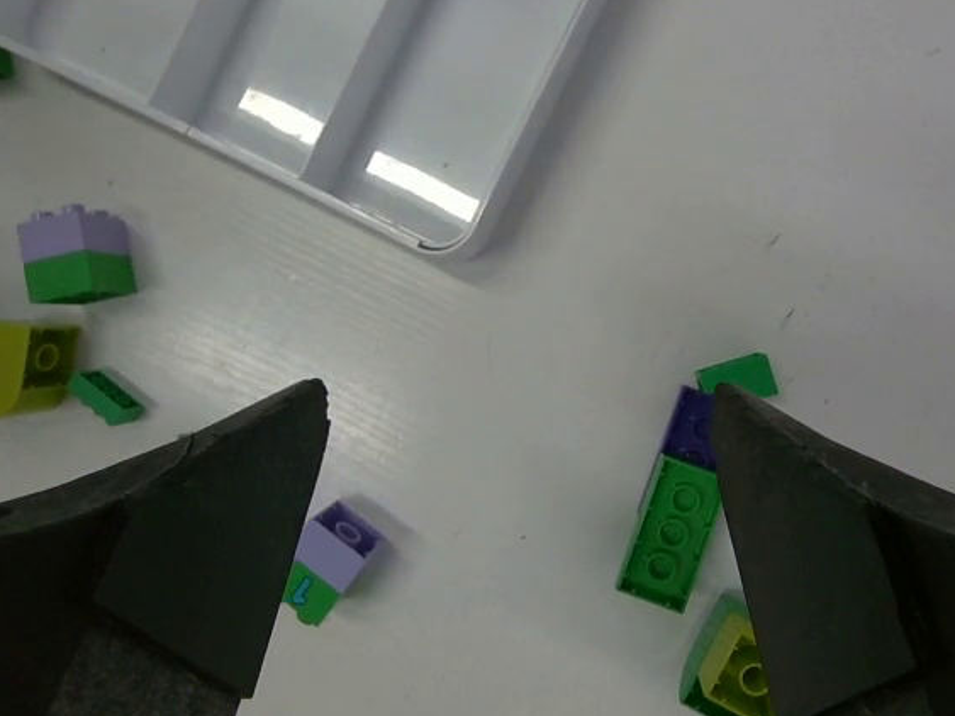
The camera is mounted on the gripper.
Query: Printing this photo line by line beginning at the top, would the purple plastic brick at pixel (72, 231) start printing earlier than the long yellow-green lego at pixel (29, 358)?
(A) yes
(B) no
Result: (A) yes
Query: Shifting the gripper to the camera's right: is that moving closer to the green brick at pixel (667, 547)?
(A) yes
(B) no
Result: (A) yes
Query: With y measured upward from the image's bottom edge, is the y of the green brick at pixel (667, 547) greater than the y of the long yellow-green lego at pixel (29, 358)?
(A) no
(B) yes
Result: (A) no
Query: Split the photo with one vertical cut so the long yellow-green lego at pixel (29, 358) and the green brick at pixel (667, 547) land in different parts: is the long yellow-green lego at pixel (29, 358) in the left or right part?
(A) left
(B) right
Result: (A) left
Query: To protect a centred gripper from the purple plastic brick at pixel (72, 231), on which side should a bumper pad go, right or left?
(A) right
(B) left
Result: (B) left
